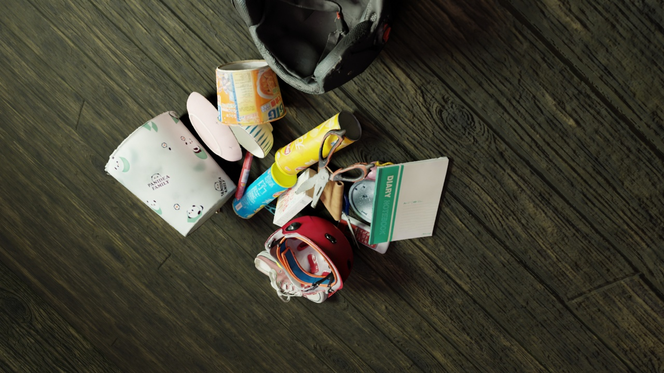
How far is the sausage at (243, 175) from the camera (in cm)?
120.1
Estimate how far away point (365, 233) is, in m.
1.15
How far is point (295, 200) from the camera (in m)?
1.15
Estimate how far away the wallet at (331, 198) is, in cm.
109.6
